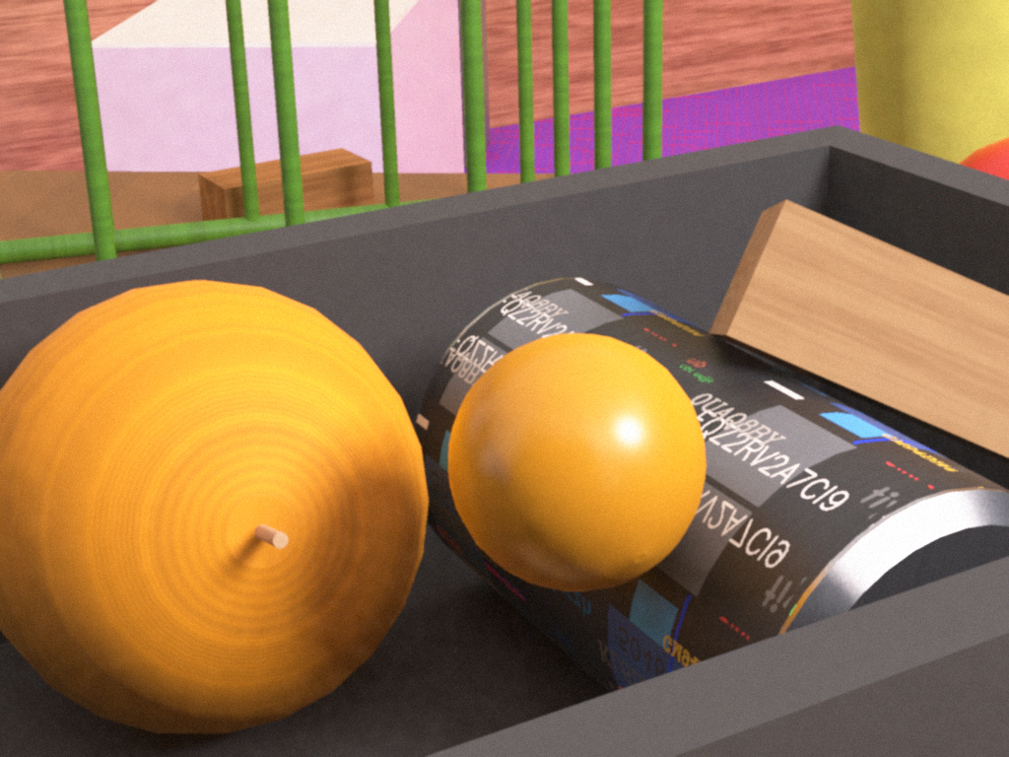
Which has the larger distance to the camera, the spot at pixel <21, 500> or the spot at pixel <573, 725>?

the spot at pixel <21, 500>

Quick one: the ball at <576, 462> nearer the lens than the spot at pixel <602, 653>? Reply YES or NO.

YES

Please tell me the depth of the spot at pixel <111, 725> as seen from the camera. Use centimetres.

31.8 cm

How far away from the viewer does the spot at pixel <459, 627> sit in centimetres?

34.7 cm

